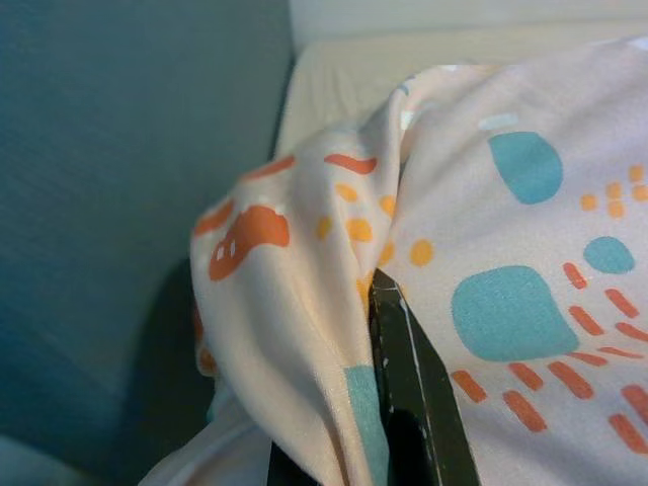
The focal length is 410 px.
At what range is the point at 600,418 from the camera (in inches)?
3.14

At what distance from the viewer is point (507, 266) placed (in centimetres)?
11.2

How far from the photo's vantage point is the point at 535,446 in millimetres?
77

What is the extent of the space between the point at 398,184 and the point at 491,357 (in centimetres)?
5.4

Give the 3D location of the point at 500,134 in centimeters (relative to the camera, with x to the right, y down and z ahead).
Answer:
(5.7, -3.6, 13.6)

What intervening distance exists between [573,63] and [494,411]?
133mm

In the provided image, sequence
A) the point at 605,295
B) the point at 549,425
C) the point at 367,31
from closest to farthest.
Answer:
the point at 549,425 < the point at 605,295 < the point at 367,31

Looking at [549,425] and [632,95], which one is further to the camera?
[632,95]

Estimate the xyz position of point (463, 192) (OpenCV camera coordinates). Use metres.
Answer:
(0.040, -0.015, 0.123)

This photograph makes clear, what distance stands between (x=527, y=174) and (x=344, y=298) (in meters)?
0.081

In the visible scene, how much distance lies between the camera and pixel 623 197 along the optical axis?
125 mm

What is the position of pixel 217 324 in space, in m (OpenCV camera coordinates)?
(-0.023, 0.017, 0.086)

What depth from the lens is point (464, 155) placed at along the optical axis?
130 millimetres

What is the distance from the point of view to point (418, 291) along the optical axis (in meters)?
0.108

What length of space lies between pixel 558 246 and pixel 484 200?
2.4cm

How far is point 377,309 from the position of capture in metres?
0.084

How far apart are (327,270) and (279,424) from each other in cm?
3.2

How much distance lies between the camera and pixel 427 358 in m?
0.077

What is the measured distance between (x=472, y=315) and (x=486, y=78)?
0.290 ft

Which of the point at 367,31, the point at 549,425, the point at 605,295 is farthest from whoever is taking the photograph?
the point at 367,31

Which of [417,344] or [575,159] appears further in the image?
[575,159]

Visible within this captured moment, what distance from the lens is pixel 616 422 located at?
0.260 feet

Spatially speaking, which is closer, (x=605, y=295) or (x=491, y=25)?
(x=605, y=295)
